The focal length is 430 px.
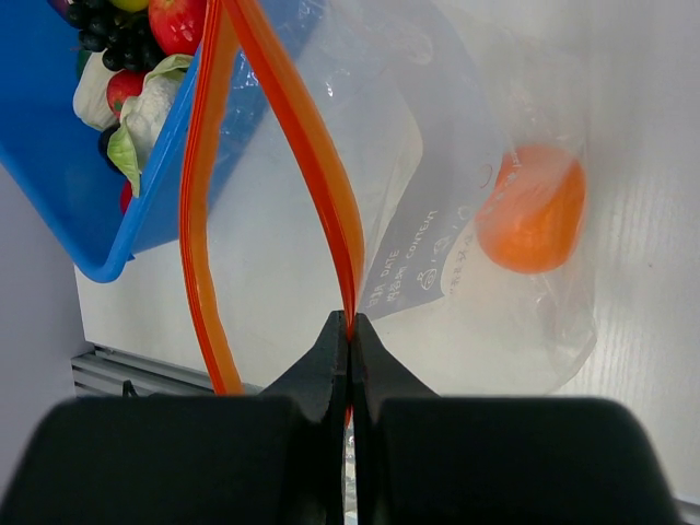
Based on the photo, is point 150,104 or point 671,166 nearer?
point 671,166

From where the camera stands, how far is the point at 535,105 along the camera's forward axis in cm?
31.7

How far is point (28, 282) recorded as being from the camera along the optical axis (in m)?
0.654

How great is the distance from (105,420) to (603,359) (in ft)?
1.196

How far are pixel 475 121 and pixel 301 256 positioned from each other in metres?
0.211

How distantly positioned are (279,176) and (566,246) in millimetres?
282

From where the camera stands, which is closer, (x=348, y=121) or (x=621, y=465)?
(x=621, y=465)

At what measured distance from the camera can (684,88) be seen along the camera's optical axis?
27.4 centimetres

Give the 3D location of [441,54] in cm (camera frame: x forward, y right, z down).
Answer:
(34.3, 7.0, -17.2)

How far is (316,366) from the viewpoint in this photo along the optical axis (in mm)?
96

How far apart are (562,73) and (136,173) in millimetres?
340

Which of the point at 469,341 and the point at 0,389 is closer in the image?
the point at 469,341

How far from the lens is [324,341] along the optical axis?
11.4cm

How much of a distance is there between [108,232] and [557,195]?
438 millimetres

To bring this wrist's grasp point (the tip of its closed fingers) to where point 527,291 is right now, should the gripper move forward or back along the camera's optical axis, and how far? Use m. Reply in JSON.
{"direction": "forward", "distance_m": 0.194}

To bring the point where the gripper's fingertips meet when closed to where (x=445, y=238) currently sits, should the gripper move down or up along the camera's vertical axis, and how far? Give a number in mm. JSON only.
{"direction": "up", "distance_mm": 44}

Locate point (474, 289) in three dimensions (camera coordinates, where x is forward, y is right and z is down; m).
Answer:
(0.364, 0.102, 0.019)

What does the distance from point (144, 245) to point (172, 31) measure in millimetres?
199

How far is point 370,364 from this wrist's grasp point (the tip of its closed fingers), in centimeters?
5.3

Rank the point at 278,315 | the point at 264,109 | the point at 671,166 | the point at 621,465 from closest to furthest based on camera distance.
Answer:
the point at 621,465 < the point at 671,166 < the point at 264,109 < the point at 278,315

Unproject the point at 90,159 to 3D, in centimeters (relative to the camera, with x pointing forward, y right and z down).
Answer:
(51.0, -31.8, -13.0)

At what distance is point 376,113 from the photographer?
0.378 metres

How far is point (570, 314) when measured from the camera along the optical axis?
33.1 centimetres

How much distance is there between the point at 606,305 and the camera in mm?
318

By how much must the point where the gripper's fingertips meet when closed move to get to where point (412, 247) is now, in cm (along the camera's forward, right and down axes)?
(23.4, 5.4, -3.7)

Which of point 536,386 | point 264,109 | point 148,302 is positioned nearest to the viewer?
point 536,386

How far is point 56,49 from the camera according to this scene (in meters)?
0.495
